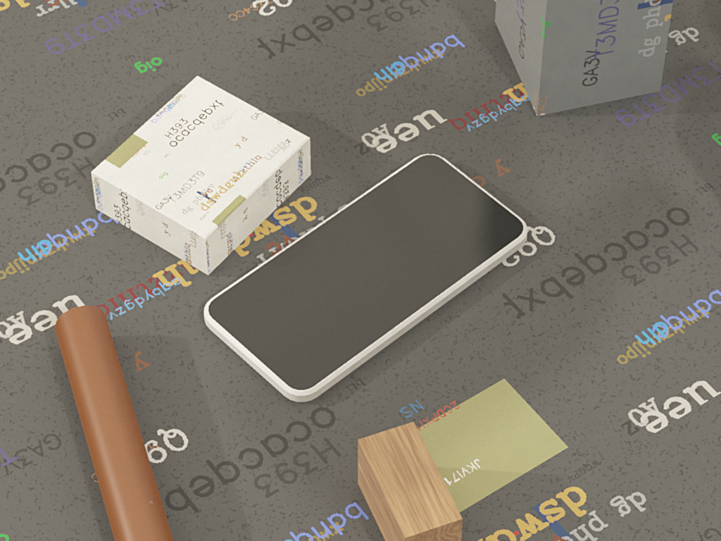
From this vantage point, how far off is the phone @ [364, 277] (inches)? It's about 44.8 inches away.
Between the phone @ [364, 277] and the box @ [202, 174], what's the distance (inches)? It's about 3.8 inches.
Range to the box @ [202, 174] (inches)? I'd say 45.4 inches.
